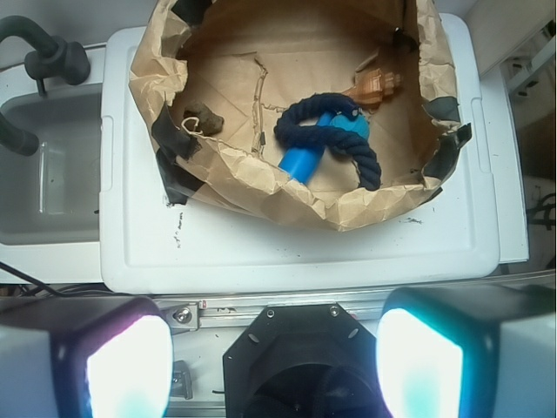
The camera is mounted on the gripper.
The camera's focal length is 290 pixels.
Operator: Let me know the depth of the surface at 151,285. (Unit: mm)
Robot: Around 300 mm.
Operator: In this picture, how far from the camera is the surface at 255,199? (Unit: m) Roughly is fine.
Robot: Around 0.20 m.
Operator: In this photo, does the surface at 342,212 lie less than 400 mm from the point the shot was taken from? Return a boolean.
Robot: True
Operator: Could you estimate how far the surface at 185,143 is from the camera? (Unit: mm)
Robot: Around 198 mm.
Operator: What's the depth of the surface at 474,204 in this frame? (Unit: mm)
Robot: Around 298 mm.
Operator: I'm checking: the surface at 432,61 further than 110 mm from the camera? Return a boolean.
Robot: True
